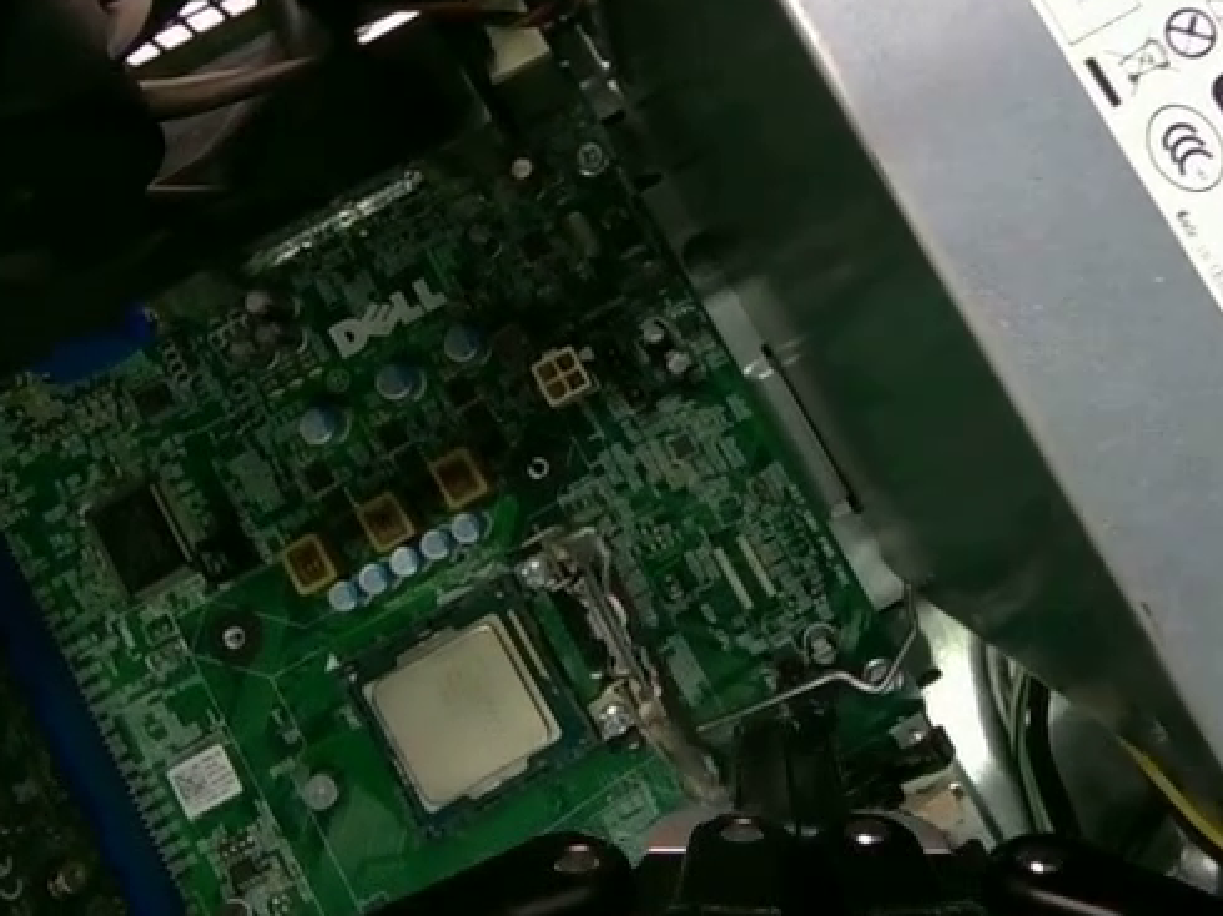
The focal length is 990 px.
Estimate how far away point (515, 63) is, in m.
0.20
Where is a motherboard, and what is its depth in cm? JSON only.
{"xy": [415, 530], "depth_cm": 21.3}
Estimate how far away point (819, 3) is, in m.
0.08
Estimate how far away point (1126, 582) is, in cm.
8.0
